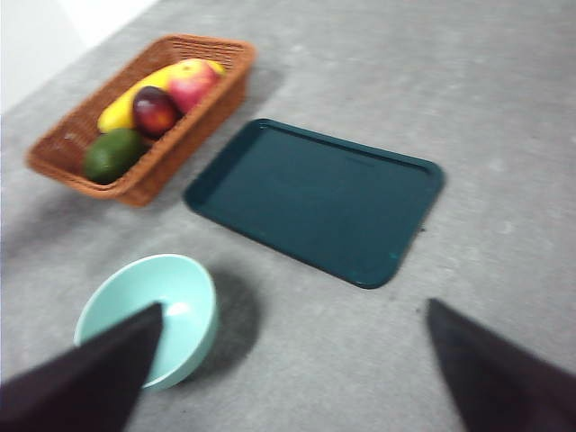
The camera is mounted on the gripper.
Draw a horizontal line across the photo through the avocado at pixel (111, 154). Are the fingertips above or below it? below
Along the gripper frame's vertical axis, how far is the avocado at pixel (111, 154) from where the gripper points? down 3.6 centimetres
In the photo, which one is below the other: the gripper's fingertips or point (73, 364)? point (73, 364)
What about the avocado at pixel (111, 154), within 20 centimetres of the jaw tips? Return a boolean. false
